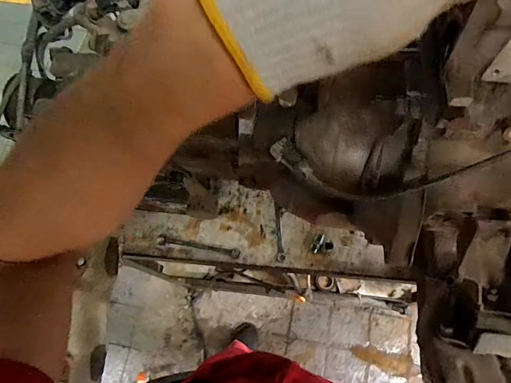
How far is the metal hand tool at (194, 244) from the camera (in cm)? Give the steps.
Edge pixels: (158, 239), (240, 254)
Physical span parallel to the image plane ~ 16.6 cm
Span in pixels = sqrt((240 - 158)**2 + (254 - 239)**2) = 83 px
Focal length ~ 370 px
Depth = focal length * physical span / span in pixels = 370 * 16.6 / 83 = 74.0 cm
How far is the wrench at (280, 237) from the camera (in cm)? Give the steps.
Edge pixels: (279, 206), (281, 262)
Physical span parallel to the image plane ~ 11.0 cm
Span in pixels = sqrt((281 - 279)**2 + (262 - 206)**2) = 56 px
Depth = focal length * physical span / span in pixels = 370 * 11.0 / 56 = 72.7 cm
